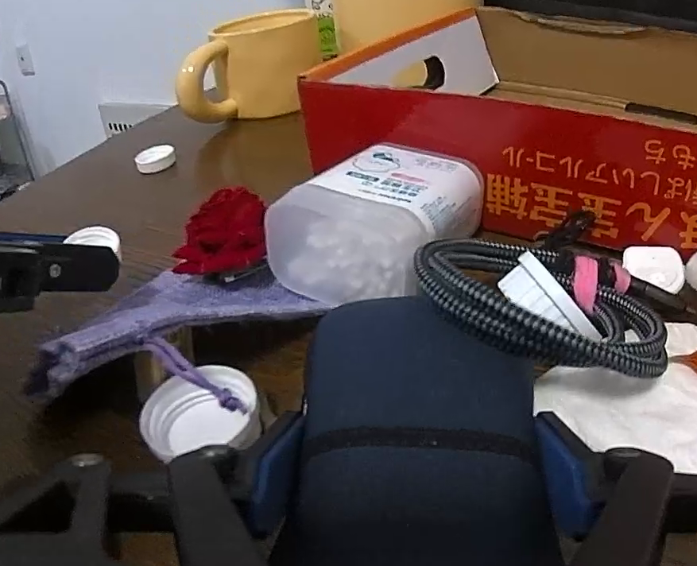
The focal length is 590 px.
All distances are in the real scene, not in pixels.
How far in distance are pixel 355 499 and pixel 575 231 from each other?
182 millimetres

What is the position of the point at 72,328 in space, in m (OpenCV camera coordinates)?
(-0.137, 0.022, 0.270)

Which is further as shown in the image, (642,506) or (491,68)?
(491,68)

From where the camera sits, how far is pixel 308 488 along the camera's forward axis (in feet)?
0.366

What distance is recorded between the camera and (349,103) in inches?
11.36

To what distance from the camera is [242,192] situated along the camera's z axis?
0.270 meters

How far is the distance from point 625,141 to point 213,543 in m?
0.219

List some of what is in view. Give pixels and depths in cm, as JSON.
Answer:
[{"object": "red box", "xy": [579, 180], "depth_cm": 24.2}, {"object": "navy case", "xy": [420, 410], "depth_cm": 12.3}]

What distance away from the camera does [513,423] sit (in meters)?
0.121

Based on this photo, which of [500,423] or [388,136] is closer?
[500,423]

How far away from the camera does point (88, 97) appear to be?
1.304 m

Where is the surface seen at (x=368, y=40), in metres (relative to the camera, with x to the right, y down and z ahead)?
(0.013, -0.210, 0.485)

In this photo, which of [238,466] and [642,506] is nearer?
[642,506]

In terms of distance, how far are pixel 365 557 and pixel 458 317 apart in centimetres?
6.9

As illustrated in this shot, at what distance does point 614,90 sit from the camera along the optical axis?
1.366 feet

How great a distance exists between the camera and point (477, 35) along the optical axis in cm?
44.5

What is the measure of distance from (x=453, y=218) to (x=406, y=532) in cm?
16.0

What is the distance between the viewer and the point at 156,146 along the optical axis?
0.433 metres
